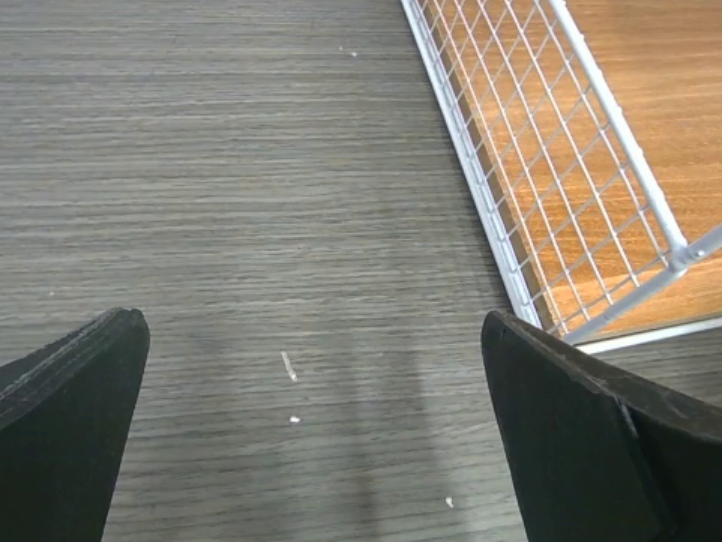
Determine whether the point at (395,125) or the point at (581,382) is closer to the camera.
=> point at (581,382)
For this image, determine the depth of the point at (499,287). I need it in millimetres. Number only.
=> 224
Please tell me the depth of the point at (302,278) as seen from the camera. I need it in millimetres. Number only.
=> 212
